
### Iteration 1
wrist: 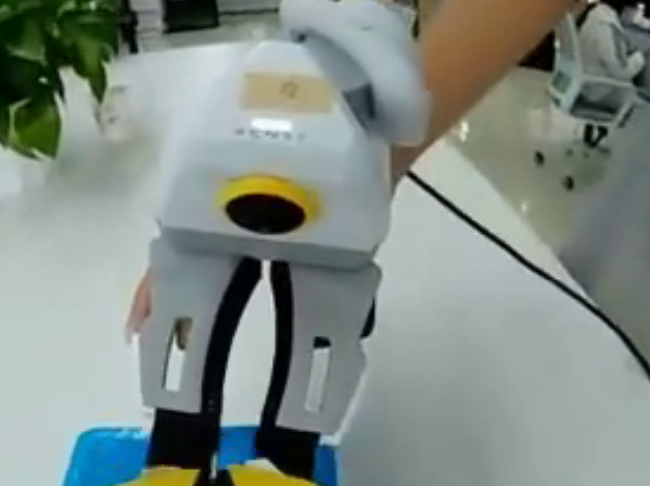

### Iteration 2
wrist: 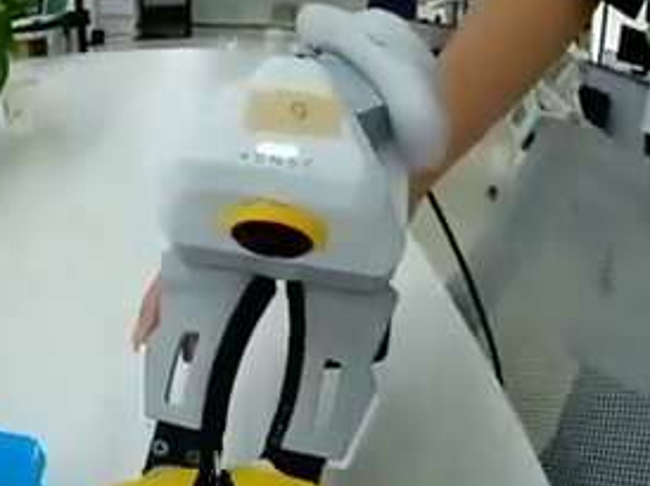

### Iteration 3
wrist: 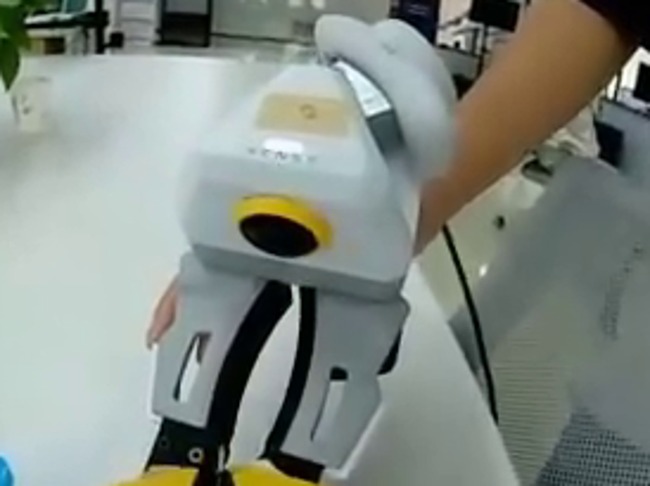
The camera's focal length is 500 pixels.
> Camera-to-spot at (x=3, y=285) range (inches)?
The spot at (x=3, y=285) sits about 12.8 inches away.
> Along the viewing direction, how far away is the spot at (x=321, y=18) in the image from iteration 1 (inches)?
I'd estimate 5.9 inches.
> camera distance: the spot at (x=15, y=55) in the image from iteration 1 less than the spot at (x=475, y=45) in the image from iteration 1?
no
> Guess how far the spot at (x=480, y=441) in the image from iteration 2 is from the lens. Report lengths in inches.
About 10.5 inches.
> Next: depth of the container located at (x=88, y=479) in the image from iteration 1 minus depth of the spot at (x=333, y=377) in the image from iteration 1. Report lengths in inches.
The gap is 1.1 inches.
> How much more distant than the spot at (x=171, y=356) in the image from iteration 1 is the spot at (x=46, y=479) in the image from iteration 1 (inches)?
The spot at (x=46, y=479) in the image from iteration 1 is farther by 2.3 inches.
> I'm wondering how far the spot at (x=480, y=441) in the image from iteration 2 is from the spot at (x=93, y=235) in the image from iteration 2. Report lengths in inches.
Somewhere around 14.3 inches.
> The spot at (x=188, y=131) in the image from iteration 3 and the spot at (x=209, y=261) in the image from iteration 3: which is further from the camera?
The farther one is the spot at (x=188, y=131) in the image from iteration 3.
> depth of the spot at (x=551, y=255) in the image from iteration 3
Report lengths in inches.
Close to 13.6 inches.
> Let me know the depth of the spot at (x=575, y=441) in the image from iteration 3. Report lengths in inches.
That's 10.9 inches.
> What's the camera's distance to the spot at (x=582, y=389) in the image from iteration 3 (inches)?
Close to 11.5 inches.
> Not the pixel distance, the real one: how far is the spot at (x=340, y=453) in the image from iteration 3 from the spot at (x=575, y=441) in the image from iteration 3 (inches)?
roughly 8.1 inches
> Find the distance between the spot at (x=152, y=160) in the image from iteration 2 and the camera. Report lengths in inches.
24.0 inches from the camera.
